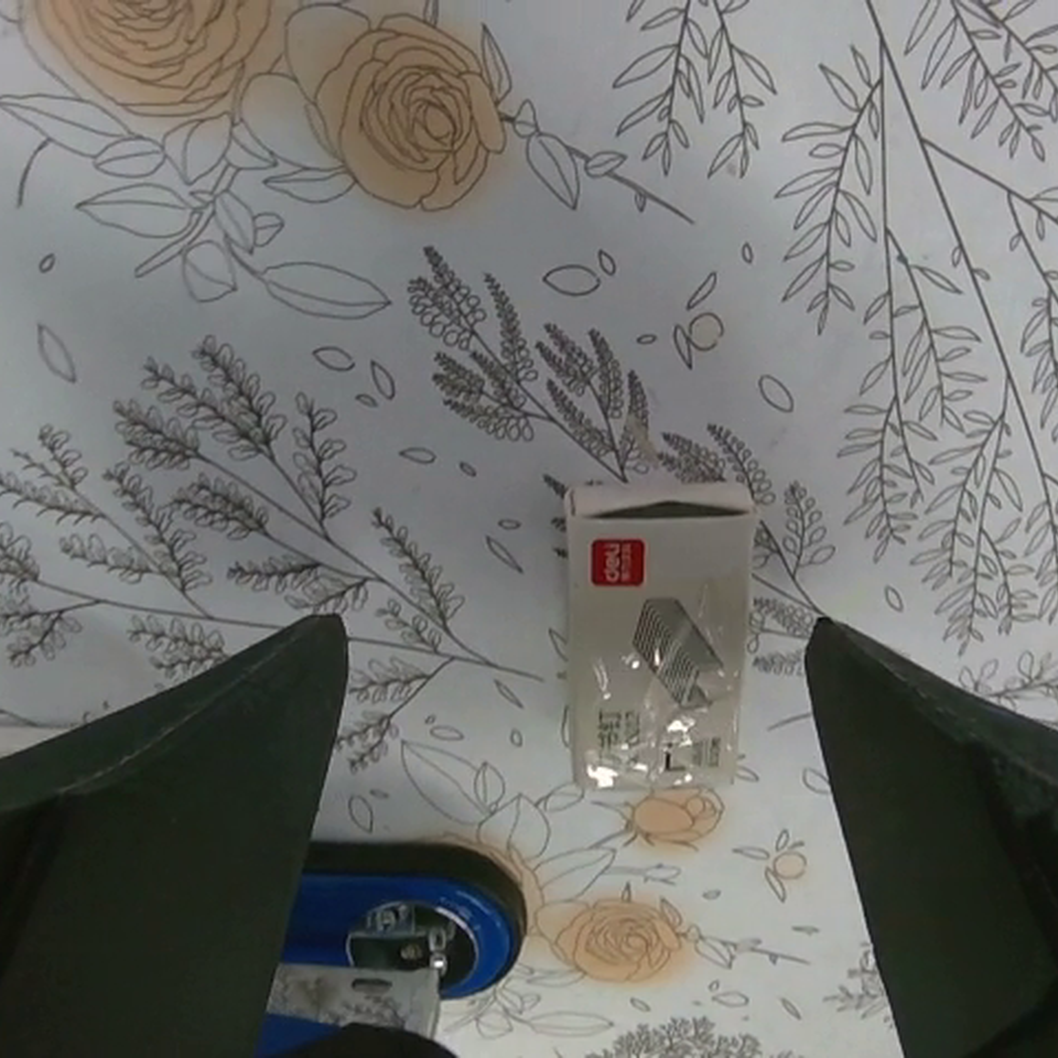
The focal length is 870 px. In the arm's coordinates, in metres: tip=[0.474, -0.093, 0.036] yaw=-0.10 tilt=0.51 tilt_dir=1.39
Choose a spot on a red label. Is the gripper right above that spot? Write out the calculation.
Red label: pixel (618, 560)
Going straight down, the gripper lands at: (576, 641)
Gap right in the picture: about 0.006 m
Gap up in the picture: about 0.017 m
Picture right, in the arm's axes = (cos(yaw), sin(yaw)) = (cos(-0.10), sin(-0.10)) = (0.995, -0.100)
Picture up, in the arm's axes = (-sin(yaw), cos(yaw)) = (0.100, 0.995)
Move = gap right * picture right + gap up * picture up = 0.006 * (0.995, -0.100) + 0.017 * (0.100, 0.995) = (0.008, 0.016) m
Goal = tip + move = (0.474, -0.093) + (0.008, 0.016) = (0.482, -0.077) m
Distance to move = sqrt(0.008^2 + 0.016^2) = 0.018 m
Lined up (within 0.02 m)? 0.018 < 0.02, so yes
